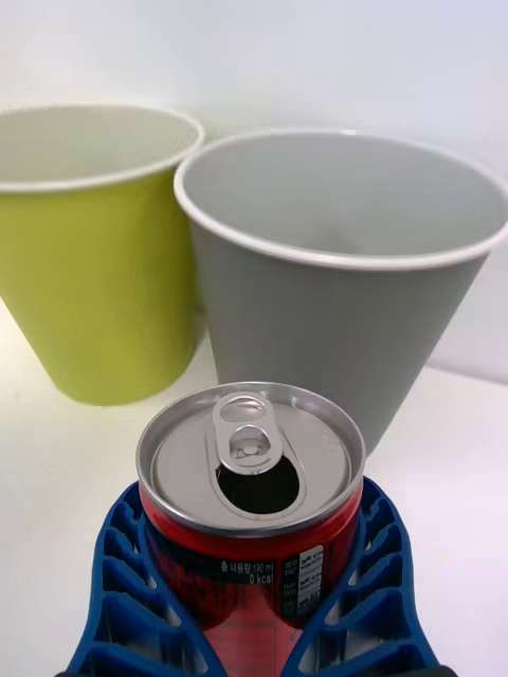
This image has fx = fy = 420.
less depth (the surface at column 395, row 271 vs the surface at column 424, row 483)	surface at column 395, row 271
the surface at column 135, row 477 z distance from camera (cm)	36
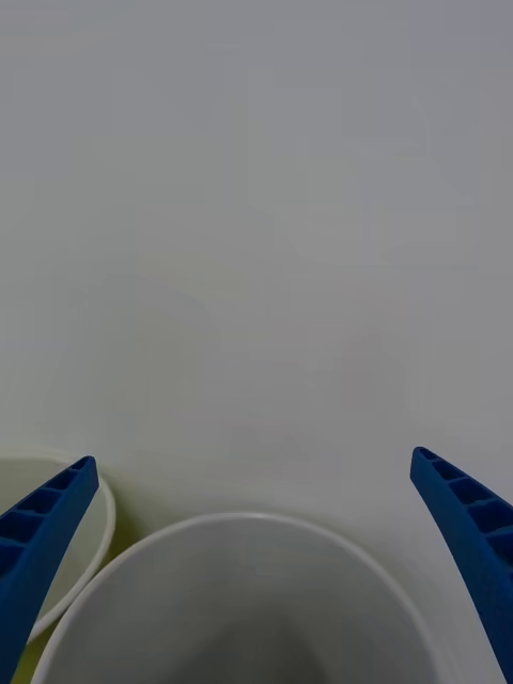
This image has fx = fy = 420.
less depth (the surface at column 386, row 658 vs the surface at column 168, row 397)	surface at column 386, row 658
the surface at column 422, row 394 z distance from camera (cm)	27
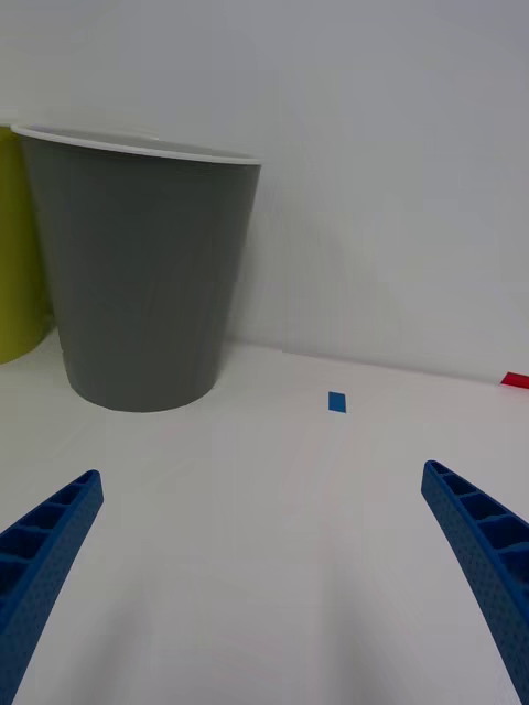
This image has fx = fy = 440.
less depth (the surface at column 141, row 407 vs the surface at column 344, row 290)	surface at column 141, row 407
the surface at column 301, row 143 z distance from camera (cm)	45
